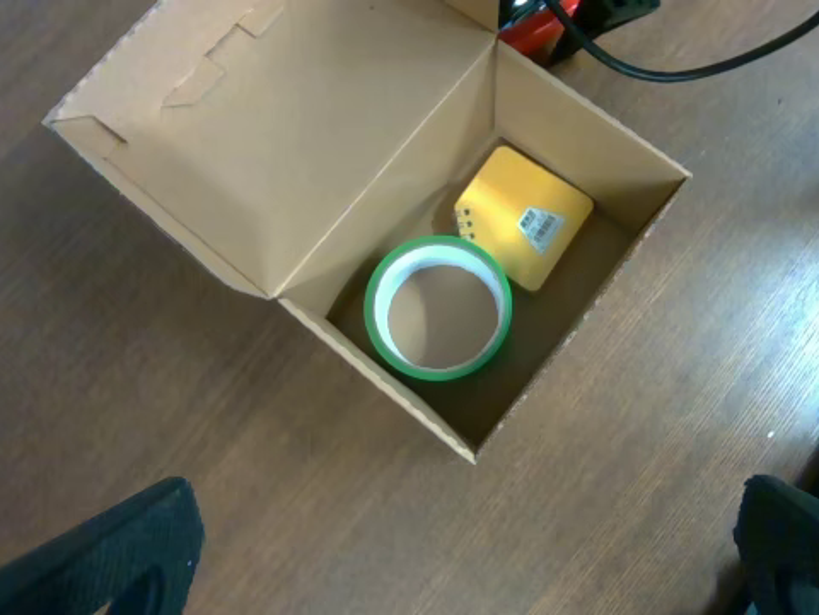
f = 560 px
Is the hollow green tape roll at [434, 250] located at a straight-line distance greater than 11 centimetres from the gripper's fingertips? Write 1 for yes and 0 for no.
=> 1
Does the claw lie to the right of the yellow notepad at [521, 210] here? Write 1 for yes and 0 for no.
=> 0
